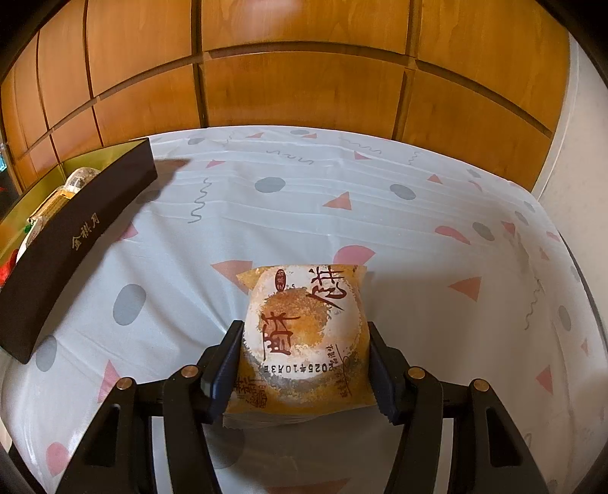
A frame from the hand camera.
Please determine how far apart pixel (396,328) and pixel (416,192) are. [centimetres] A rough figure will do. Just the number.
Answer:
18
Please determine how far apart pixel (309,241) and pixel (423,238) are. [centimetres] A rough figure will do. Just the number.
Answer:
10
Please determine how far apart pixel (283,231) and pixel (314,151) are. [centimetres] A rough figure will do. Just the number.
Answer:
17
